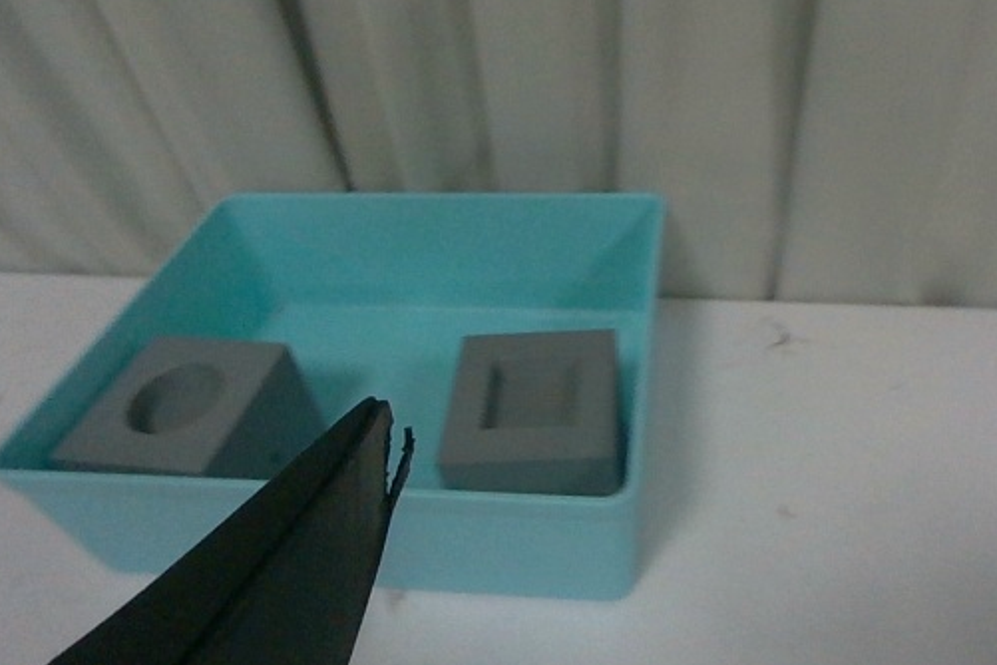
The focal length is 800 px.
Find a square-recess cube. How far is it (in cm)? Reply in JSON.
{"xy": [532, 415], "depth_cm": 42.1}
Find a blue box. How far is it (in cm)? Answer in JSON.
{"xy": [267, 267], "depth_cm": 59.0}
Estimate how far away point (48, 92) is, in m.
0.54
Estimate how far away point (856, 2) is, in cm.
41.8
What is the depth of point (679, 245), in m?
0.56
